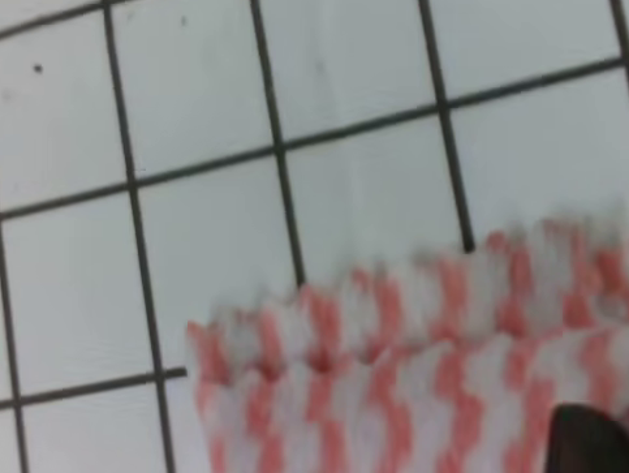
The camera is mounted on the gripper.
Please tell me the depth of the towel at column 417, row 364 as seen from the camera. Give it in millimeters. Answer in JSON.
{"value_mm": 167}
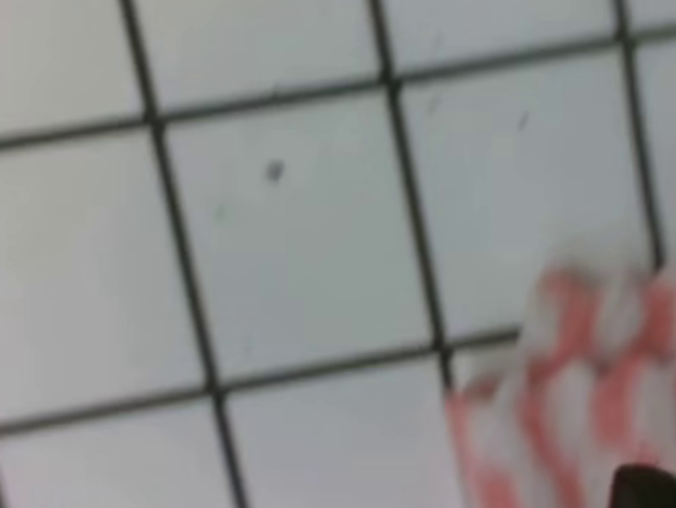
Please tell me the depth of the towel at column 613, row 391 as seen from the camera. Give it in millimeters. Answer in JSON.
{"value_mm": 153}
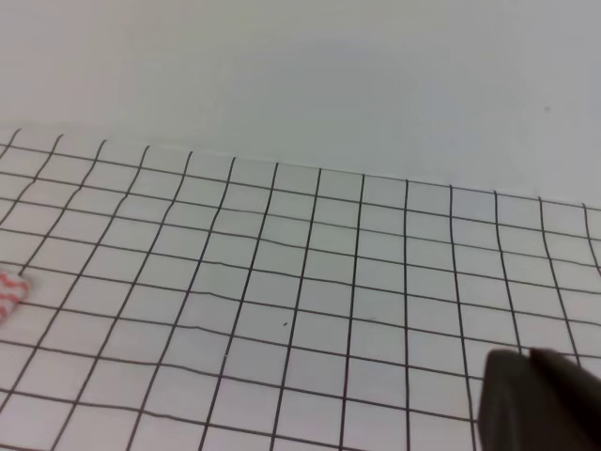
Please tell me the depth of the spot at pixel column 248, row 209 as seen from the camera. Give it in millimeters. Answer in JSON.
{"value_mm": 567}
